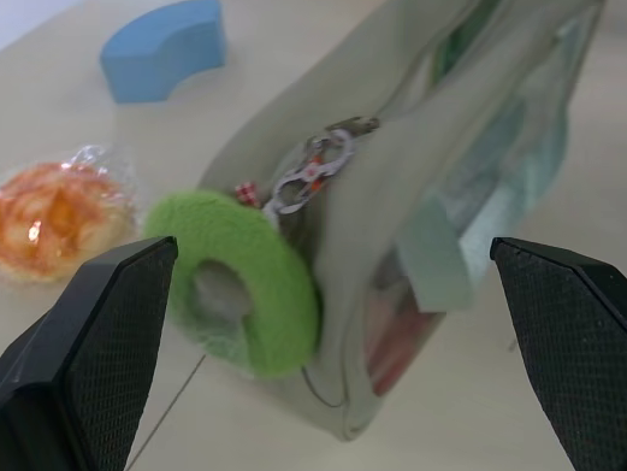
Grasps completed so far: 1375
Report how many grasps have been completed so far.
1375 grasps have been completed so far.
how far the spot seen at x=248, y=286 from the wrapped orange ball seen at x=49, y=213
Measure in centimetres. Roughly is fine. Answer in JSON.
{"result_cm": 21}
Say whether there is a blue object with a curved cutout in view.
Yes, there is a blue object with a curved cutout near the top left.
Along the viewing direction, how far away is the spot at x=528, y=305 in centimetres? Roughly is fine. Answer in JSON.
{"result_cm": 9}
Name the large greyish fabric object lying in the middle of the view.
a fabric bag or pouch
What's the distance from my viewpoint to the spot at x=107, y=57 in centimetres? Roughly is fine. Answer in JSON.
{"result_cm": 39}
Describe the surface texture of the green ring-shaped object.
soft and fuzzy
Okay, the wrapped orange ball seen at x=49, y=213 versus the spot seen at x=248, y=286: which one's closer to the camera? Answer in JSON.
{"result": "spot seen at x=248, y=286"}
